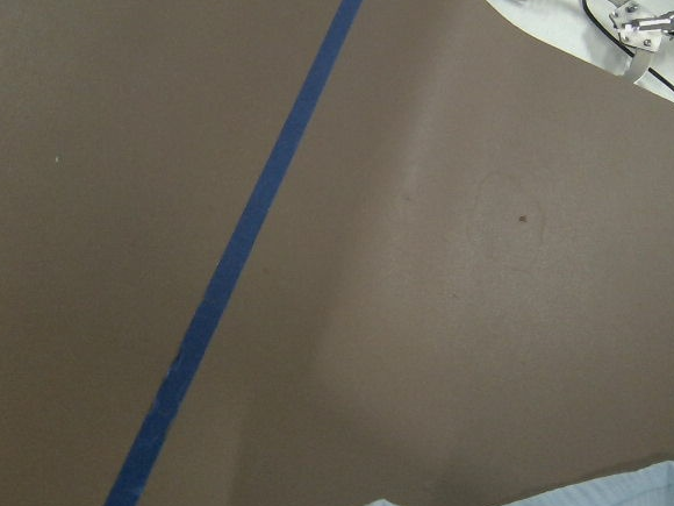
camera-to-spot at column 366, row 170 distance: 0.258 m
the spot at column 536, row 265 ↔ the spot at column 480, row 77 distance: 0.108 m
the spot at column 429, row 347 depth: 0.235 m
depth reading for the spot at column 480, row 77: 0.293 m
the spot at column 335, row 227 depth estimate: 0.244 m
